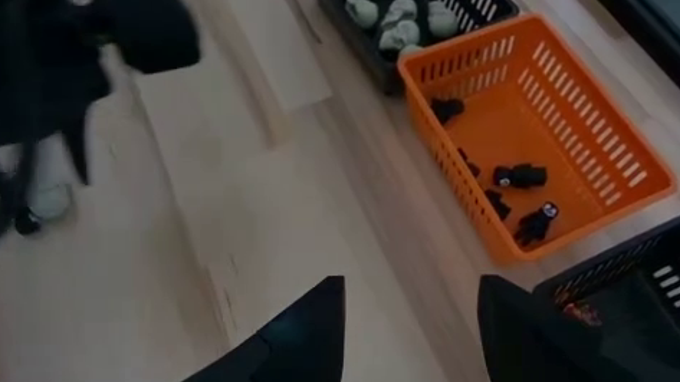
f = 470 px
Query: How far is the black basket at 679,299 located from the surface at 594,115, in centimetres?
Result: 12.7 centimetres
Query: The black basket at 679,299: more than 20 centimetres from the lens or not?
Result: yep
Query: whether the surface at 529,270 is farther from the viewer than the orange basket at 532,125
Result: nope
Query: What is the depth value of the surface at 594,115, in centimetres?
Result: 30.0 centimetres
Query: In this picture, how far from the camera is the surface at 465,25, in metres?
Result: 0.377 metres
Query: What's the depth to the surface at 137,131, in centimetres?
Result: 35.5 centimetres
